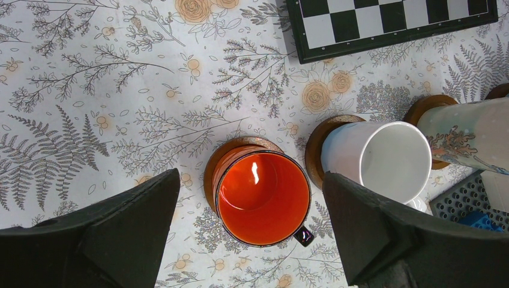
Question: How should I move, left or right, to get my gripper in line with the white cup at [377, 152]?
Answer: For the white cup at [377, 152], it's right.

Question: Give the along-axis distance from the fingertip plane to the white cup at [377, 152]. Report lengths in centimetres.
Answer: Around 12.7 centimetres forward.

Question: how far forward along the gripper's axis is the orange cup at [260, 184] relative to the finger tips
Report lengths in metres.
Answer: It's 0.083 metres.

